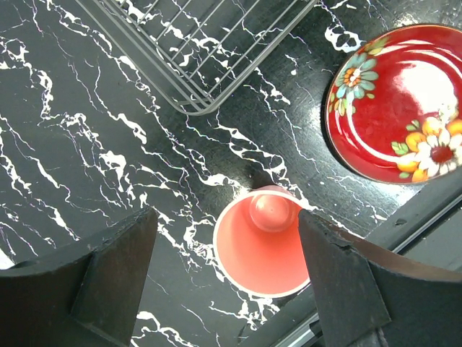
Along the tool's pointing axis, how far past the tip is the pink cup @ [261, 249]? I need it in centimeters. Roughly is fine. The pink cup @ [261, 249] is 5 centimeters ahead.
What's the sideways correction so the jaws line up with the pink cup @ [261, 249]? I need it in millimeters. I'd say 33 millimeters to the right.
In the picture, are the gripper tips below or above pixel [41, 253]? The gripper tips appear above pixel [41, 253] in the picture.
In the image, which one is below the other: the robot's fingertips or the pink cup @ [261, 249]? In the image, the pink cup @ [261, 249] is below the robot's fingertips.
